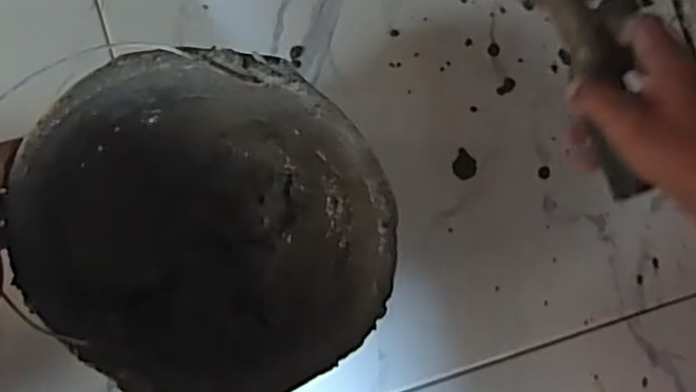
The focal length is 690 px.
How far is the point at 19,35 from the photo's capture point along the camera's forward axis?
22.38 inches

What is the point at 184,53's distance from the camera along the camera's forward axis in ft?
1.392

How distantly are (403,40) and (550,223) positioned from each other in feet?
0.689

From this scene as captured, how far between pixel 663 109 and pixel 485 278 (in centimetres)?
26.0

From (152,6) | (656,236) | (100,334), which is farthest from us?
(656,236)

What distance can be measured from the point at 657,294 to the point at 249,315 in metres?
0.377

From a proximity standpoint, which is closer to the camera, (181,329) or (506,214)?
(181,329)

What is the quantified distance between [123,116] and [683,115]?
357 mm

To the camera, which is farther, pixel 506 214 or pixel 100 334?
pixel 506 214

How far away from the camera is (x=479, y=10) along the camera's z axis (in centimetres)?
62.1

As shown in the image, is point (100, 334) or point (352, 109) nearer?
point (100, 334)

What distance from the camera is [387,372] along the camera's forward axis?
0.610 m

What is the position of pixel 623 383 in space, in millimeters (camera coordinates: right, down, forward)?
(244, 166, 641)

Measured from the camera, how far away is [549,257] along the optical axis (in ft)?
2.067

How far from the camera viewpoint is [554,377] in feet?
2.093

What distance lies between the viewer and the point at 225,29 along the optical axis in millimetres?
591

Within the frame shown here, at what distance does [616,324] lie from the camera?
641mm

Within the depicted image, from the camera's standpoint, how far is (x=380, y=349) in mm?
612

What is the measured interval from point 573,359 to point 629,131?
29.7 cm

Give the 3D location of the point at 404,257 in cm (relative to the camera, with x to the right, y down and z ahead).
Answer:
(4.8, 5.4, 61.5)

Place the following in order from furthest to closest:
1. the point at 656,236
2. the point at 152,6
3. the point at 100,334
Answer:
1. the point at 656,236
2. the point at 152,6
3. the point at 100,334

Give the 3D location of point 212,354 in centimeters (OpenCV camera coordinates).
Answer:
(-9.0, 10.4, 45.5)

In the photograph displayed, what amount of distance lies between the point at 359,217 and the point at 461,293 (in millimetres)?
175
